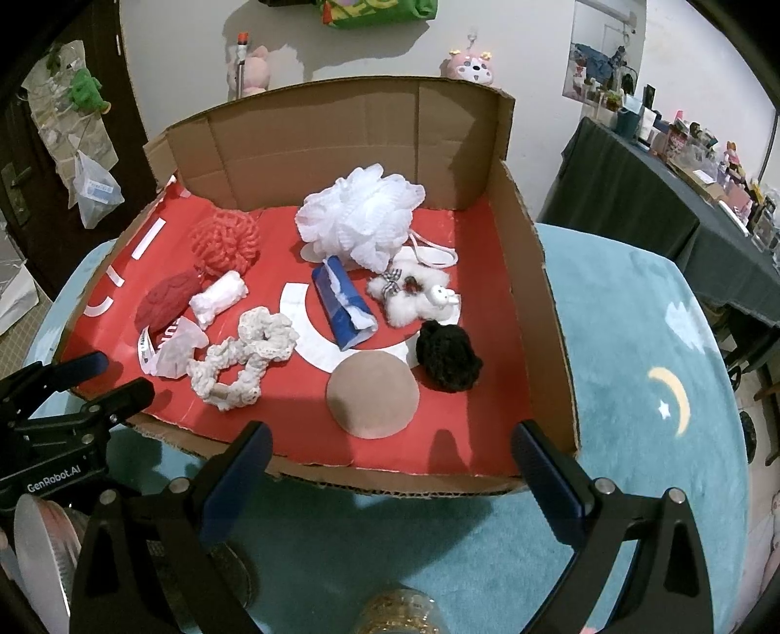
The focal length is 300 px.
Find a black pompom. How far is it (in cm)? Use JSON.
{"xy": [445, 353], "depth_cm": 16.1}
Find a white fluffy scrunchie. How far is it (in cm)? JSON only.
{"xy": [266, 337], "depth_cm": 17.2}
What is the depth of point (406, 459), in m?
0.154
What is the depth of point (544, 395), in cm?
12.3
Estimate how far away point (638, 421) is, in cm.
15.9
